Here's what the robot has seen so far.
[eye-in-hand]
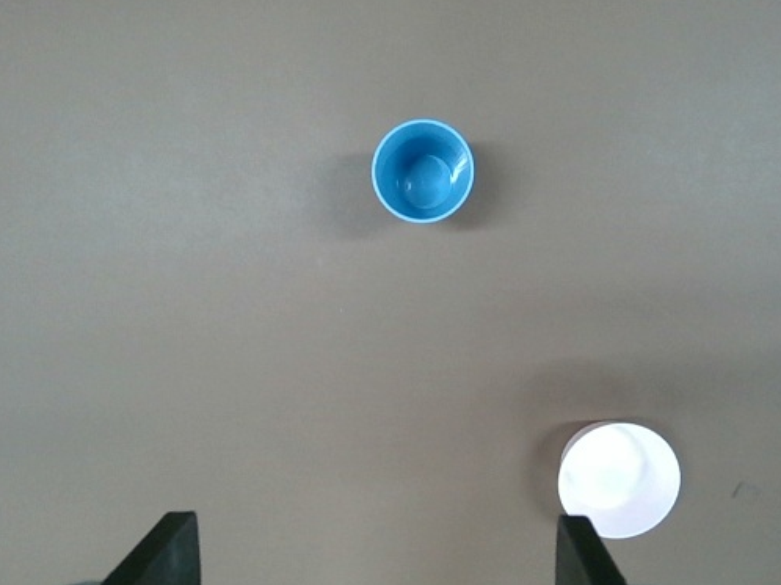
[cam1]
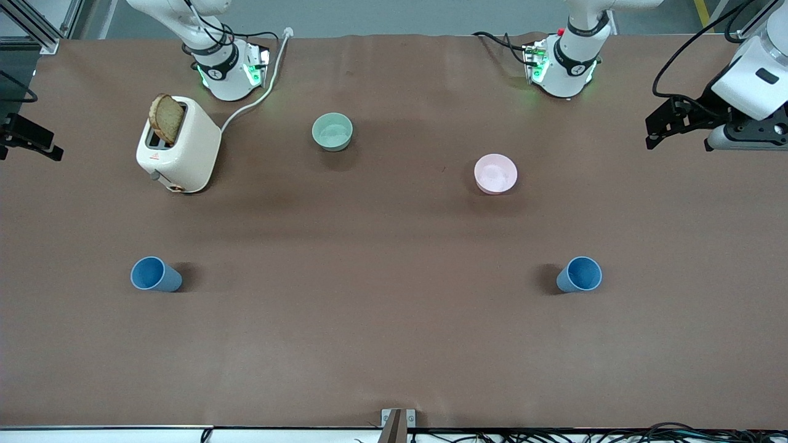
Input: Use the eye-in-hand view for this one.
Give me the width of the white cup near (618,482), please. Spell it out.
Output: twelve centimetres
